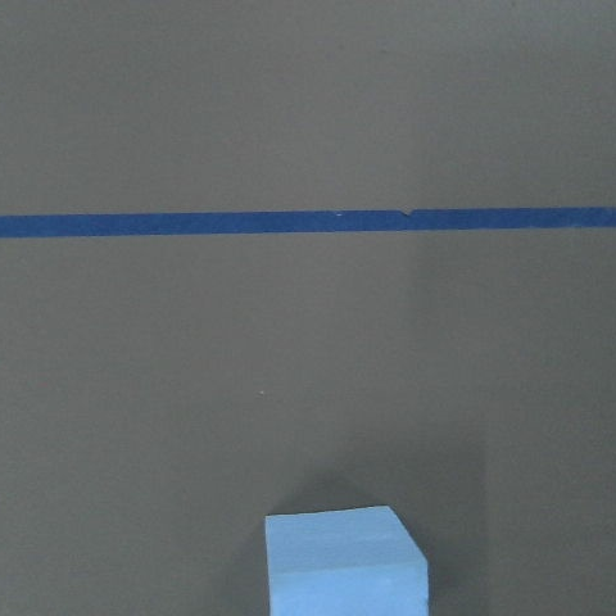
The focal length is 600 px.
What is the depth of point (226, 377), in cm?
25.3
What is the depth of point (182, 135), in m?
0.249
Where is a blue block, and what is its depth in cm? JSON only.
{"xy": [338, 564], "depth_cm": 20.5}
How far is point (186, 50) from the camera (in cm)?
24.8
